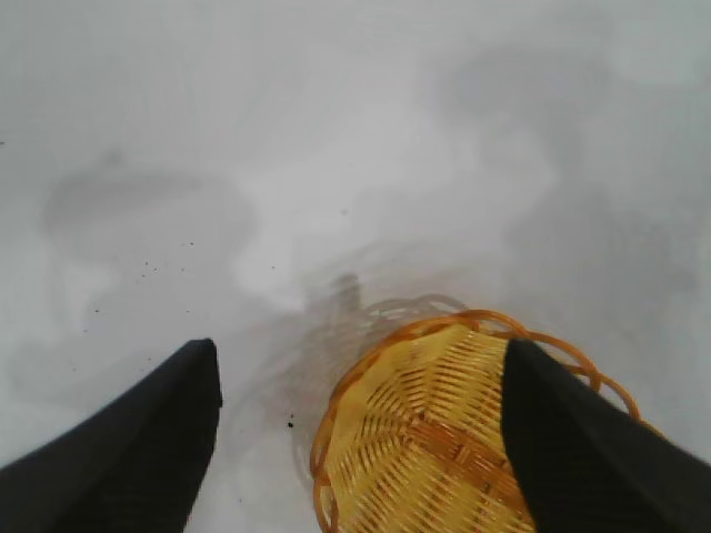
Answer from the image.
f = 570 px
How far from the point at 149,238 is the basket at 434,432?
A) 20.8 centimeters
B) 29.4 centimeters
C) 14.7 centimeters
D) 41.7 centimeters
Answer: C
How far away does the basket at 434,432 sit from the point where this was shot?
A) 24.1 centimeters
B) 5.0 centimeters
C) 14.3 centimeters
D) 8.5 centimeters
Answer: A
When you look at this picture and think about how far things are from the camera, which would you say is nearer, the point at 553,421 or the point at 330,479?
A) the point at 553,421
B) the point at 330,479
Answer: A
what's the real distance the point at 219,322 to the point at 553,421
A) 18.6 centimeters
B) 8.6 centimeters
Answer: A
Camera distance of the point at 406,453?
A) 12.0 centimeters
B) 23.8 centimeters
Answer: B
